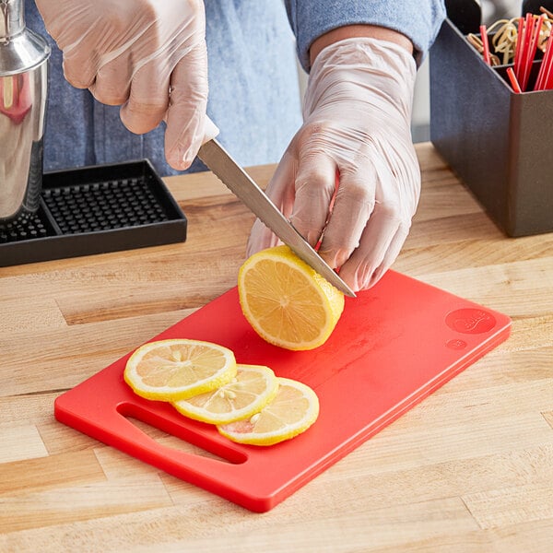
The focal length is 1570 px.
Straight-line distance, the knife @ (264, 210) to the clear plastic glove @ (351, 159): 6.8 cm.
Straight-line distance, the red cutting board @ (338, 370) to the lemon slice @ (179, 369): 8.9 cm.
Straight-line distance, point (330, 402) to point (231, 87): 36.1 cm.
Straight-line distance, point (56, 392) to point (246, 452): 12.0 cm.
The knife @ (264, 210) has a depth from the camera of 87.5 cm.
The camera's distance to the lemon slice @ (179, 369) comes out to 84.3 cm.
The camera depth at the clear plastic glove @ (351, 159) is 90.8 cm.
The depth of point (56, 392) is 85.4 cm.
